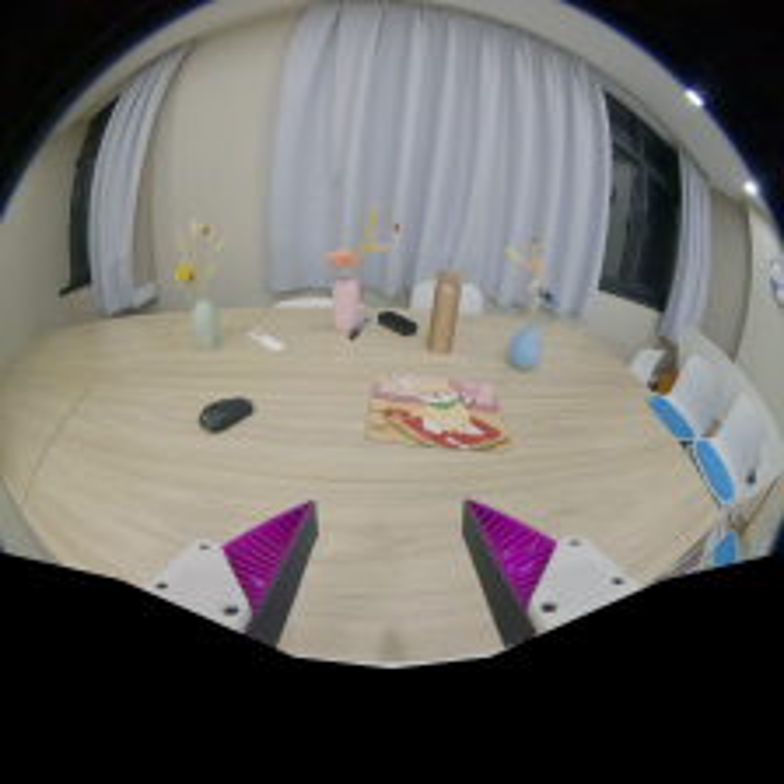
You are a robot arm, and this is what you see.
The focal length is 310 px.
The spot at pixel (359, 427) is 0.000 metres above the table.
